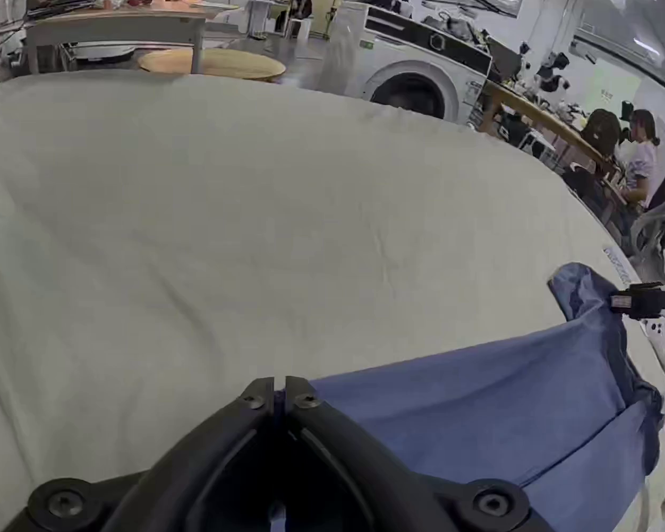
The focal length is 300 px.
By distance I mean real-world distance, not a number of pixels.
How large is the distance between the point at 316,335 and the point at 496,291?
0.807 ft

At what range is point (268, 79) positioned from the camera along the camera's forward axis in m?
1.193

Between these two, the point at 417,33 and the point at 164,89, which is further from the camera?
the point at 417,33

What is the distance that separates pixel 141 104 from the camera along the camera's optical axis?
1.390ft

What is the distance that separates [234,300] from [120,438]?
0.135 metres

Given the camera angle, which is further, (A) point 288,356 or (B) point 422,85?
(B) point 422,85

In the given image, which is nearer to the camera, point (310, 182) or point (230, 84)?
point (310, 182)

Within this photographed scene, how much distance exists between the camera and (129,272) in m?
0.210

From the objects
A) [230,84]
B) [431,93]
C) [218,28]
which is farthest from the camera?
[218,28]

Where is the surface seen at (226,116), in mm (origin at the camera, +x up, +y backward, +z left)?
(264, -460, 179)

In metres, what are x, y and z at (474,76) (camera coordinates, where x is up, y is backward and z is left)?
(0.757, -1.022, -0.629)

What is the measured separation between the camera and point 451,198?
476 millimetres

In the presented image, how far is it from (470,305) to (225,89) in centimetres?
63.6

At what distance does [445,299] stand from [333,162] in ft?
0.841

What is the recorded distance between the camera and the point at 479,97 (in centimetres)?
114.2

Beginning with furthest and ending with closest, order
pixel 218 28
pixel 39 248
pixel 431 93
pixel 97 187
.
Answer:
pixel 218 28 → pixel 431 93 → pixel 97 187 → pixel 39 248

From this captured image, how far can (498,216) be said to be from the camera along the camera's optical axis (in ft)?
1.609

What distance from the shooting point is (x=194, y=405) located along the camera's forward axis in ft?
0.552

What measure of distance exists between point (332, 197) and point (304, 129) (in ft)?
0.682

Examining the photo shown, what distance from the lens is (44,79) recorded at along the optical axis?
0.435 meters

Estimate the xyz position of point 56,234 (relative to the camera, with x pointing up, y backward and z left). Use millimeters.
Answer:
(26, -200, 257)

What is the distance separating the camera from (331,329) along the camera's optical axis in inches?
9.59

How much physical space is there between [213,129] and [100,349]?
37.3 cm
